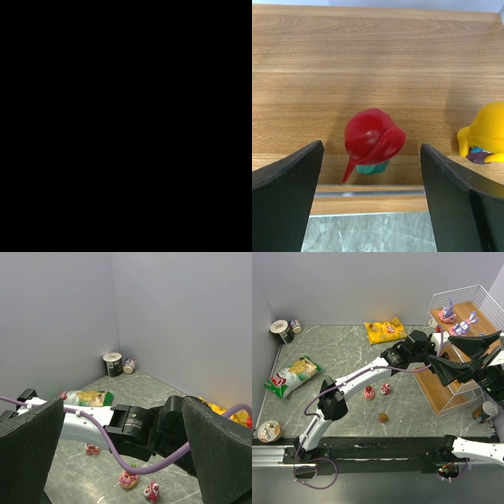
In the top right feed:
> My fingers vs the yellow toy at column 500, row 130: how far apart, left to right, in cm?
Roughly 7.6 cm right for the yellow toy at column 500, row 130.
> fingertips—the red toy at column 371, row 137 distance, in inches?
Roughly 1.2 in.
